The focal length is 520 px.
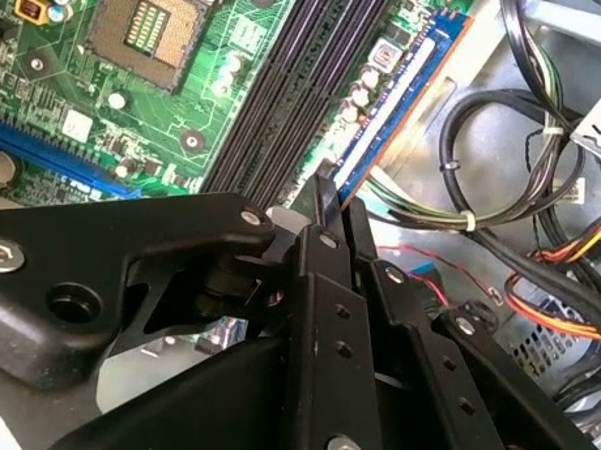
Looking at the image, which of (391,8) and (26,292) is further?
(391,8)

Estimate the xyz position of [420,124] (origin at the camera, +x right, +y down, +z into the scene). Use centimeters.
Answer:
(5.9, -5.0, 25.6)

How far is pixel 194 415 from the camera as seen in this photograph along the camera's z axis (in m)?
0.07

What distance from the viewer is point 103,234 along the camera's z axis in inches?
3.31

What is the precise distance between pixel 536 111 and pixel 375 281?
16.7cm

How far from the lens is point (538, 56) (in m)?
0.20

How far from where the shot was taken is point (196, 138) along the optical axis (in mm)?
249

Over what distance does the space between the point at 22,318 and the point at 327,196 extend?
9.9cm

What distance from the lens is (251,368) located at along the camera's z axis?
0.08m

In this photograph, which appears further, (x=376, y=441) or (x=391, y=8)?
(x=391, y=8)

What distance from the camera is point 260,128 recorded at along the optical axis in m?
0.24

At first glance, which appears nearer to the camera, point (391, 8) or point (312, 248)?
point (312, 248)

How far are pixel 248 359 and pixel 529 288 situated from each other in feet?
0.89

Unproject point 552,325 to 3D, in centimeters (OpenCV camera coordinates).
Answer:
(12.1, 4.8, 24.5)

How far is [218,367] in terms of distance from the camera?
77 millimetres

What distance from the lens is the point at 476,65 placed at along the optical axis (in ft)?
0.77

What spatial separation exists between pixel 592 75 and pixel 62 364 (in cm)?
25.9
